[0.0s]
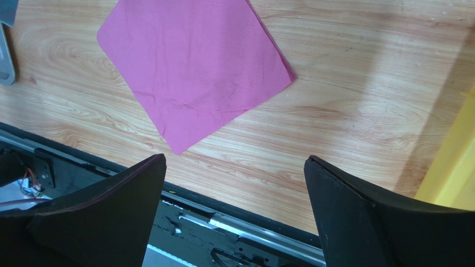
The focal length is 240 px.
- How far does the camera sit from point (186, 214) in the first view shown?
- 388 mm
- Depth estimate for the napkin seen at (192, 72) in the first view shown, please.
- 292 mm
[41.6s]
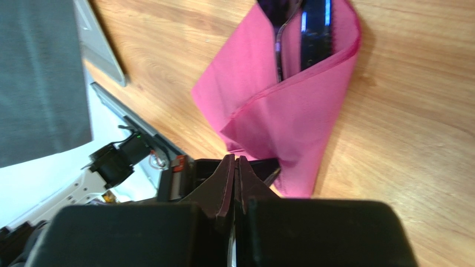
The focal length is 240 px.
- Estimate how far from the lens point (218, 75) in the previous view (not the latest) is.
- 280 mm
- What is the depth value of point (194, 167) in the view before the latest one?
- 348 mm
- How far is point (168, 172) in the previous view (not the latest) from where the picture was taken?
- 372 mm
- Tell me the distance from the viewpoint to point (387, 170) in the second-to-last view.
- 248 mm
